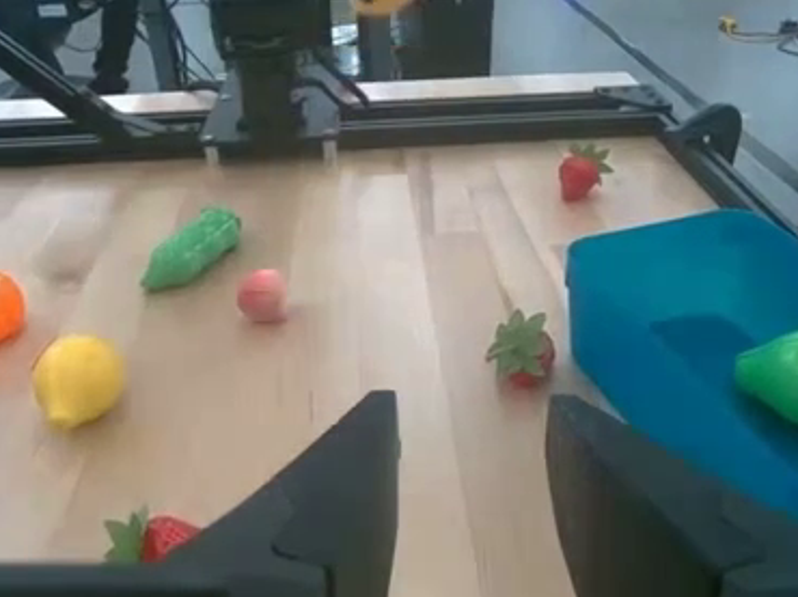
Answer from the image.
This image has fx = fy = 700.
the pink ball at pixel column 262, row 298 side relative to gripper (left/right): left
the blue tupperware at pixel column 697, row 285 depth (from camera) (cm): 42.9
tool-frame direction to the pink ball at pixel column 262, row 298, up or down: down
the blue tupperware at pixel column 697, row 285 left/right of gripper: right
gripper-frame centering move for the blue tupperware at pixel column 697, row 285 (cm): right: 16.8, down: 7.1
